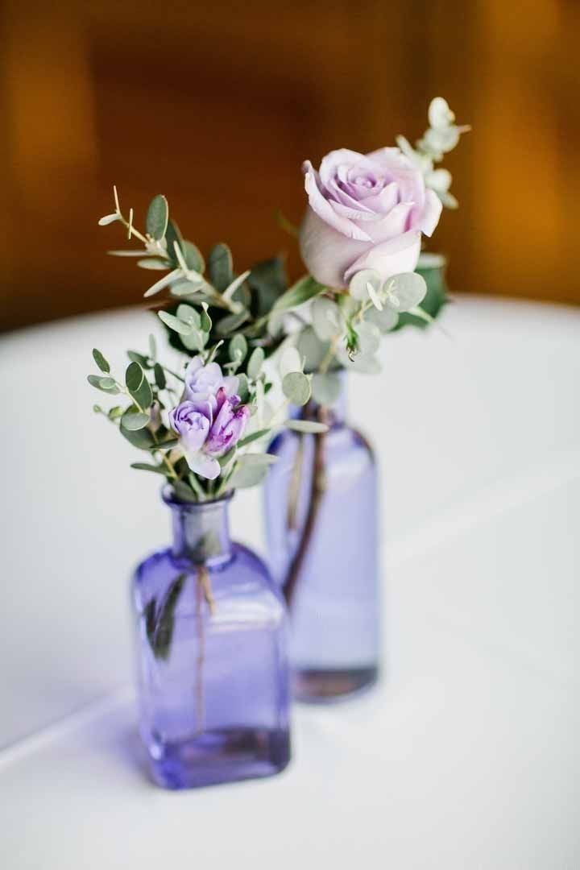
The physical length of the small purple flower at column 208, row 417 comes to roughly forty-six millimetres.
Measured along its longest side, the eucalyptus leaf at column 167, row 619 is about thirty-nine millimetres.
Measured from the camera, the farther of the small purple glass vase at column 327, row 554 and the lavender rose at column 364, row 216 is the small purple glass vase.
